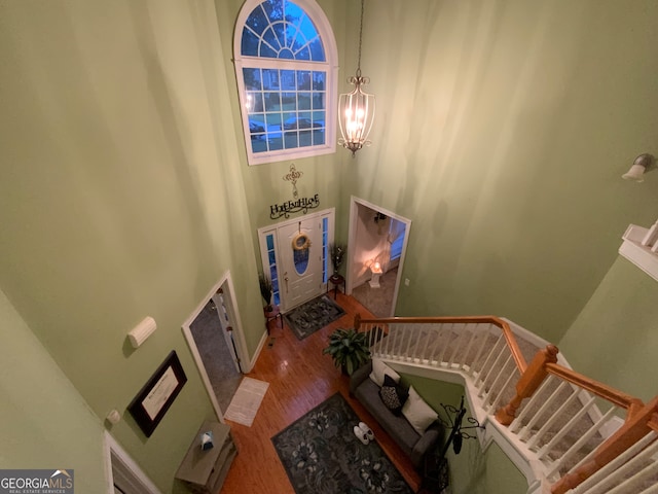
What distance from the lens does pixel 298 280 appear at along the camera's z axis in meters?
5.89

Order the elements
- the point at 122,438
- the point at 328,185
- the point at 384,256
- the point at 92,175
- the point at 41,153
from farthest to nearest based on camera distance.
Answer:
the point at 384,256
the point at 328,185
the point at 122,438
the point at 92,175
the point at 41,153

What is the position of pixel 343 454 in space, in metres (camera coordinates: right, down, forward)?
(0.21, 2.89, 3.63)

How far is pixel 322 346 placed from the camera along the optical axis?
5.18 meters

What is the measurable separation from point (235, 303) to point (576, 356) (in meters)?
4.23

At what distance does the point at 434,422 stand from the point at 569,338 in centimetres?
191

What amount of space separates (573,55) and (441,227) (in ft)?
7.29

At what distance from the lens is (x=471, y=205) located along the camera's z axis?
352 centimetres

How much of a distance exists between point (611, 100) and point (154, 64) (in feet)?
12.8

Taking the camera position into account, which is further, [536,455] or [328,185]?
[328,185]

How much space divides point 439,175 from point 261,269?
3.57 m

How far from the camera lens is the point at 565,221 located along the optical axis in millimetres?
2742

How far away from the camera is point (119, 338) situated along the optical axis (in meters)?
2.02

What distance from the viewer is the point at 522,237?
10.2 feet

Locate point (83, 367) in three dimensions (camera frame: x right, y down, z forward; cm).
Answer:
(-164, 81, 174)

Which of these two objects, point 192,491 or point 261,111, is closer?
point 192,491

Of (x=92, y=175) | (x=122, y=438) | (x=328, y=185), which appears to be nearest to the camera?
(x=92, y=175)

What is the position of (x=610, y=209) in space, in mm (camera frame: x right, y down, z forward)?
(2626, -350, 2436)

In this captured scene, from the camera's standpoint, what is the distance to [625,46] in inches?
83.3

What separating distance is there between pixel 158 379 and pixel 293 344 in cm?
301

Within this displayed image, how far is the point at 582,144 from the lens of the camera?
2.48m

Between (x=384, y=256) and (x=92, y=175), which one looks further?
(x=384, y=256)

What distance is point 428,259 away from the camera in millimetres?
4336
